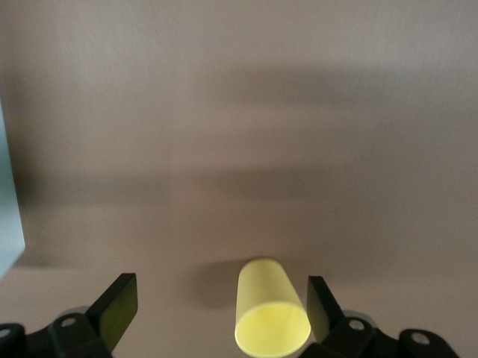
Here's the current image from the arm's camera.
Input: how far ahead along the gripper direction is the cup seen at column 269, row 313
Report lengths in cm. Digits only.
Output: 15.7
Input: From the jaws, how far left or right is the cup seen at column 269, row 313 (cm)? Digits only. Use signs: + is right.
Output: 4.3
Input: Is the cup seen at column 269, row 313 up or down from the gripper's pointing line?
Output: down
